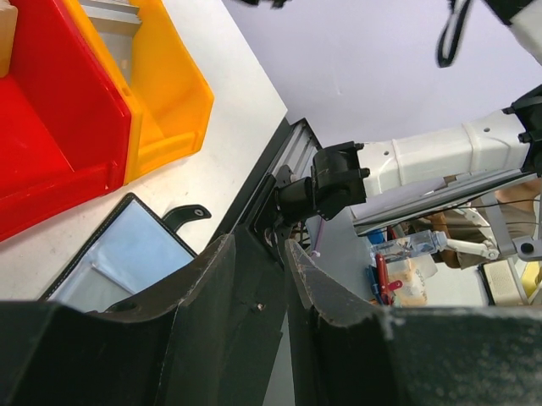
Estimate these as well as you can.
The distance from the camera to the spot at pixel column 257, row 335 is 15.5 in.
The spot at pixel column 212, row 161 appears at a camera distance of 17.2 in.
The z-distance from the camera to the spot at pixel column 165, row 308 is 2.8 in.
The spot at pixel column 389, row 55 sits deeper in the scene than the spot at pixel column 102, row 72, by 16.4 in.
Of the spot at pixel column 369, row 237 and the spot at pixel column 228, row 24, the one with the larger depth is the spot at pixel column 369, row 237.
